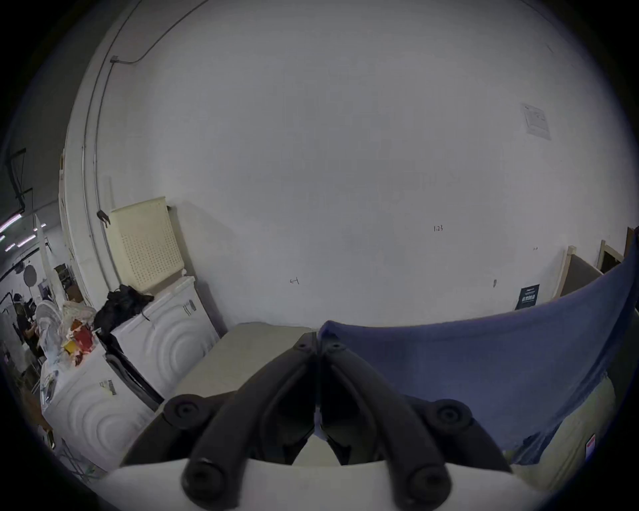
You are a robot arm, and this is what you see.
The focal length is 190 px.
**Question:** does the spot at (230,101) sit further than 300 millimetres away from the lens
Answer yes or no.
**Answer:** yes

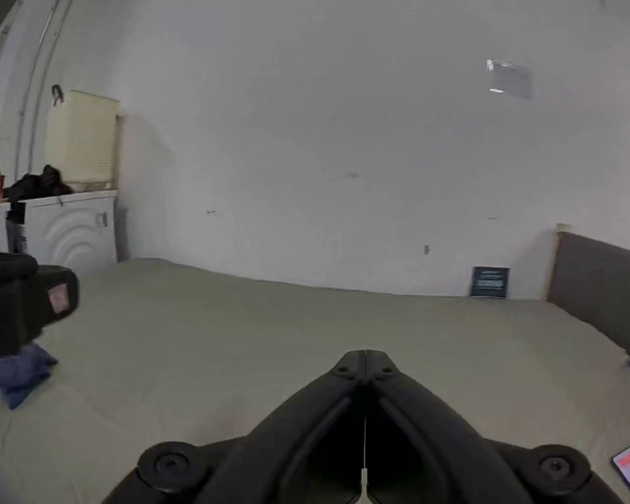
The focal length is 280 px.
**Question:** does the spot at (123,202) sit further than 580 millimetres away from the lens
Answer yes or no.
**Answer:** yes

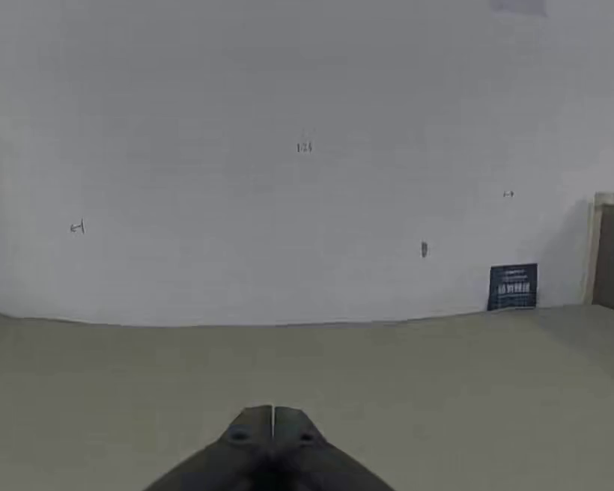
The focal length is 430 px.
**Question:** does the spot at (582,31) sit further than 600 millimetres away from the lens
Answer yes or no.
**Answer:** yes

